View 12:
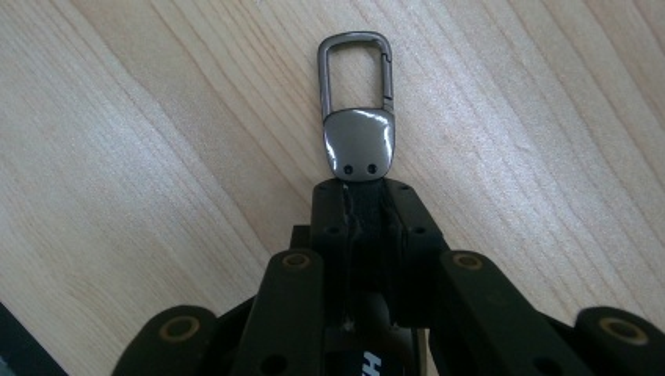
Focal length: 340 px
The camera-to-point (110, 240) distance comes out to 11.4 cm.
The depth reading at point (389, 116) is 9.0 cm.
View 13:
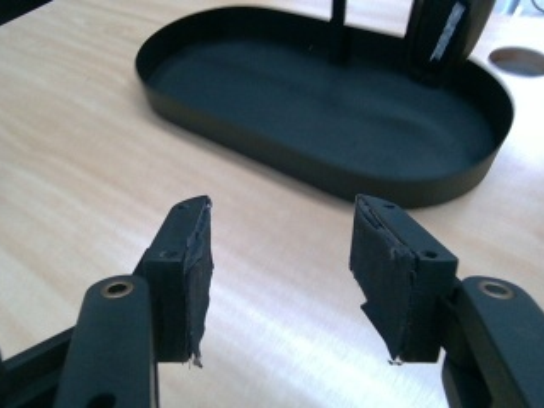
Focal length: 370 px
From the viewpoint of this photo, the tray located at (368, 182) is 21.7 cm away.
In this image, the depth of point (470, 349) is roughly 6.6 cm.
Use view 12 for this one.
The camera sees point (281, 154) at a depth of 10.8 cm.
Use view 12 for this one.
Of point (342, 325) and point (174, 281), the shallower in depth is point (342, 325).
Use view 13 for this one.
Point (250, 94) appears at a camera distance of 31.6 cm.
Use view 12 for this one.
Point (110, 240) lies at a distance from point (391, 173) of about 9.5 cm.
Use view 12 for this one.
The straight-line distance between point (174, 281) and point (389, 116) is 8.9 cm.
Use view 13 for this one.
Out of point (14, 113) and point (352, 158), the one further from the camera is point (14, 113).
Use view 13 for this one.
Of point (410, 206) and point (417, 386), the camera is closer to point (417, 386).
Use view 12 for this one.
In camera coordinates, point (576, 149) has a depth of 10.5 cm.
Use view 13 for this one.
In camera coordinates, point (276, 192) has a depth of 24.6 cm.
